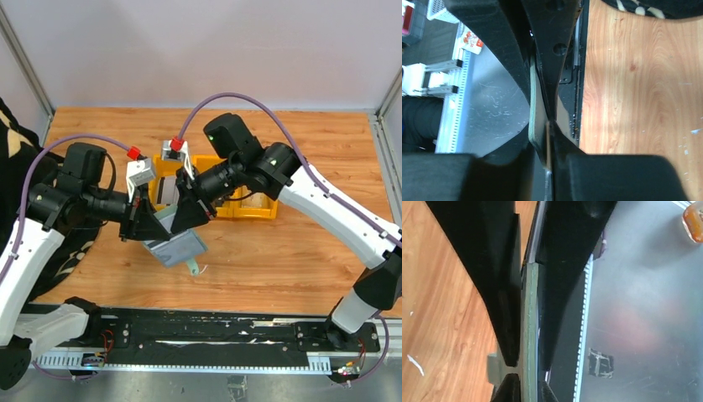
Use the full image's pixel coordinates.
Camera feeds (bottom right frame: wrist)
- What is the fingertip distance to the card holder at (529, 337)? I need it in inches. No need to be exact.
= 2
